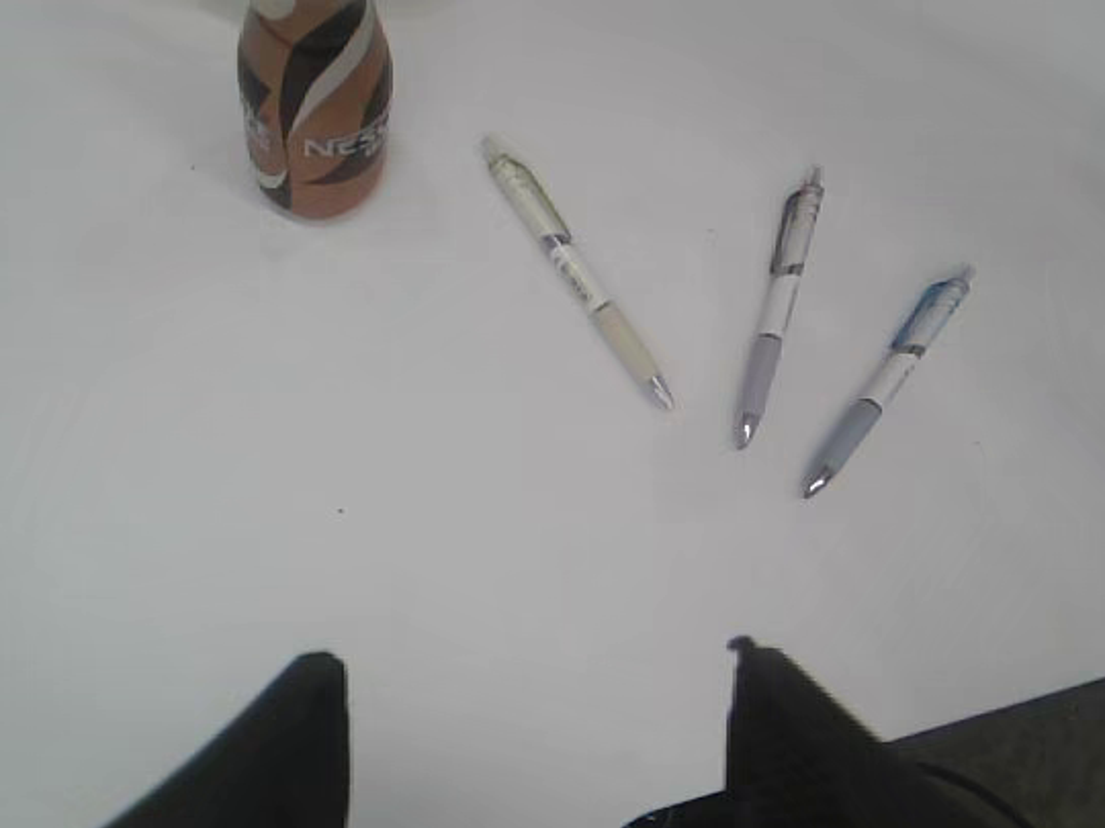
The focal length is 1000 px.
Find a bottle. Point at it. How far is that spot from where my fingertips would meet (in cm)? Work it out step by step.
Where the fingertips would meet: at (542, 722), depth ≈ 12.0 cm
Bottle: at (314, 56), depth ≈ 34.1 cm
Ahead = object depth − fingertip depth = 34.1 − 12.0 = 22.1 cm
Right of the fingertips ≈ -7.3 cm
Down from the fingertips ≈ -16.7 cm
Distance = √(ahead² + right² + down²) = √(22.1² + (-7.3)² + (-16.7)²) = 28.6 cm
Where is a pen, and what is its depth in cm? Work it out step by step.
Location: (514, 178)
Edges: (486, 137), (672, 404)
Apparent size = √((672 − 486)² + (404 − 137)²) = 325 px
Actual size ≈ 15.0 cm
Distance from the camera = focal length × actual size ÷ apparent size = 1000 × 15.0 ÷ 325 = 46.2 cm
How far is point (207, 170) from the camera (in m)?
0.44
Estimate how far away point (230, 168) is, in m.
0.44
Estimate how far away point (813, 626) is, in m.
0.44
